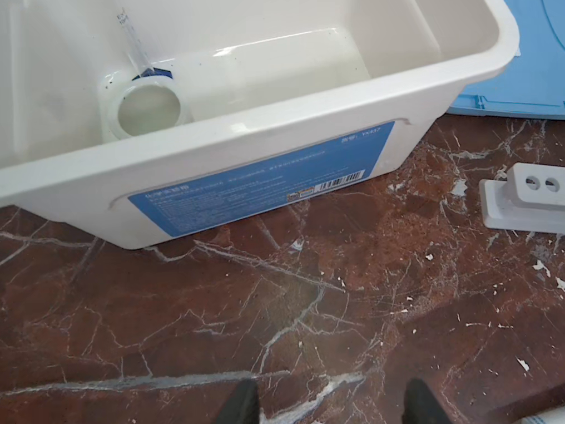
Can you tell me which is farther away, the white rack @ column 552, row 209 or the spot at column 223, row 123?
It would be the white rack @ column 552, row 209.
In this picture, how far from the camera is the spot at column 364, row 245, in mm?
Looks like 344 mm.
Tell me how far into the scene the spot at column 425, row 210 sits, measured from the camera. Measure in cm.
The spot at column 425, row 210 sits about 35.2 cm away.
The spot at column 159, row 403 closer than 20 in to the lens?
Yep.
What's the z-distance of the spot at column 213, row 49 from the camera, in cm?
The spot at column 213, row 49 sits about 41.3 cm away.
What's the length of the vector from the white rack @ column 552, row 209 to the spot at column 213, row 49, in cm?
approx 37.1 cm
